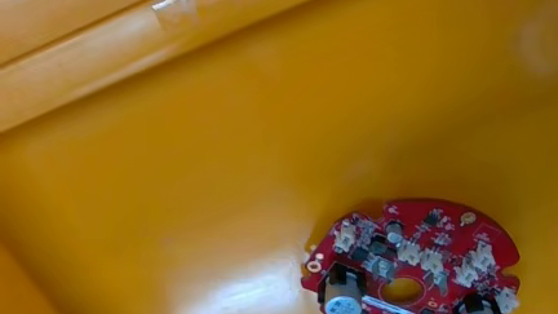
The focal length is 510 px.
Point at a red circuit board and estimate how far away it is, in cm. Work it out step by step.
Position in the image: (448, 253)
Edge pixels: (305, 270), (504, 270)
Apparent size = 504 − 305 = 199 px
True size ≈ 8.6 cm
Distance = focal length × true size ÷ apparent size = 510 × 8.6 ÷ 199 = 22.0 cm
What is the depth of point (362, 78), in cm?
19.6
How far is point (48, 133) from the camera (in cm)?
20.6
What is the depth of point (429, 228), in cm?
20.8
